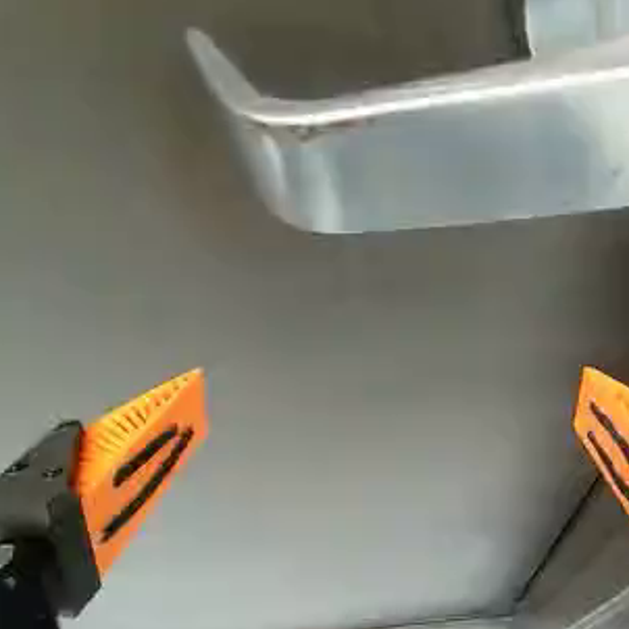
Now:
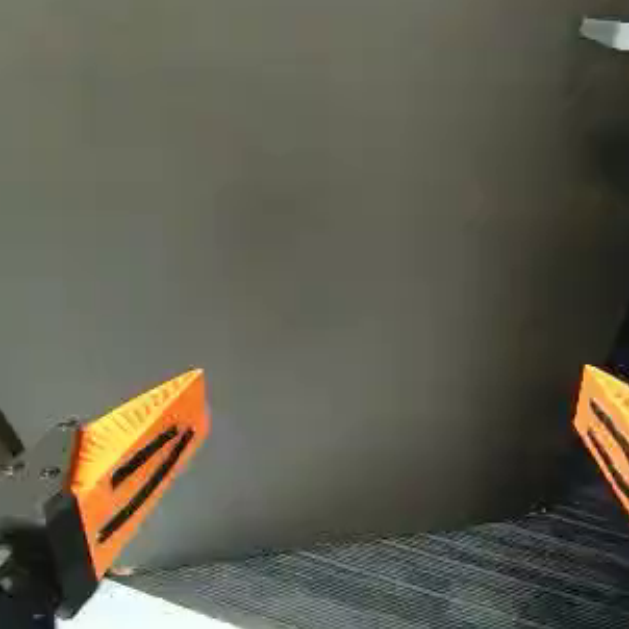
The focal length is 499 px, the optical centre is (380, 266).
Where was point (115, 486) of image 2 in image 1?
on the gripper
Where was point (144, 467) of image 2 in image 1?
on the gripper
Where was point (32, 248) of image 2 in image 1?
out of view
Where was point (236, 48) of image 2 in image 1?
out of view
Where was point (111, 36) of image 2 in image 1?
out of view
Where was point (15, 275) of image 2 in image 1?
out of view
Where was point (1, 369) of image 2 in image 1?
out of view
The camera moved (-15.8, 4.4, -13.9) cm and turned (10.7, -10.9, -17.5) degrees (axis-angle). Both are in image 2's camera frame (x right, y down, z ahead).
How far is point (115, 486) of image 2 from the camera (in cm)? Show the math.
In image 1: it moves with the camera, so can't triangulate
Depth ≈ 13.2 cm
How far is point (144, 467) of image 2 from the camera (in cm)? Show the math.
In image 1: it moves with the camera, so can't triangulate
Depth ≈ 14.8 cm
